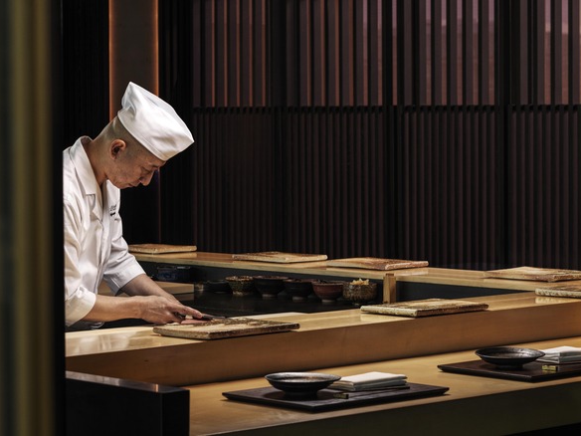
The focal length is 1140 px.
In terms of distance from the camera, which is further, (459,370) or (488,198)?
(488,198)

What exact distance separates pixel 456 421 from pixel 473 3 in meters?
4.79

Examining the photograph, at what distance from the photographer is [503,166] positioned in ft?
21.9

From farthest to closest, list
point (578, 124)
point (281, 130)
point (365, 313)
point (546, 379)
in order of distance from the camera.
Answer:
point (281, 130)
point (578, 124)
point (365, 313)
point (546, 379)

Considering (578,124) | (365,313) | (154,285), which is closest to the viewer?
(365,313)

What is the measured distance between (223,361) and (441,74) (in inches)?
180

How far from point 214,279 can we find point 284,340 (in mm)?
2136

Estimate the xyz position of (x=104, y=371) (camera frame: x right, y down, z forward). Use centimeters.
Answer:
(-40, 33, 245)

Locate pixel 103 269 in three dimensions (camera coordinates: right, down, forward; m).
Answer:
(-0.65, 0.18, 3.96)

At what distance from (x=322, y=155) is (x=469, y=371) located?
475 cm

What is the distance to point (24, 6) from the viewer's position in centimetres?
44

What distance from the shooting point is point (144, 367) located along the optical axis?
2504 millimetres

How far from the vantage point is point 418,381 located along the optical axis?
8.82ft

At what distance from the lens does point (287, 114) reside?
7621 mm

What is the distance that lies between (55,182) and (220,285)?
13.3 feet

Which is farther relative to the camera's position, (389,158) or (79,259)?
(389,158)

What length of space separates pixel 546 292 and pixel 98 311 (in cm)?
144

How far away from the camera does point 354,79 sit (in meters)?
7.33

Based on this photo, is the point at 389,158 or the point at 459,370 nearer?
the point at 459,370

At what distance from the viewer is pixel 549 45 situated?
657 centimetres

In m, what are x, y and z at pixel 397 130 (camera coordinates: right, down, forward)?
(0.67, -0.54, 7.07)

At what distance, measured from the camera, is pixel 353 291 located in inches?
162

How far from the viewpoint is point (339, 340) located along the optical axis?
9.45 ft
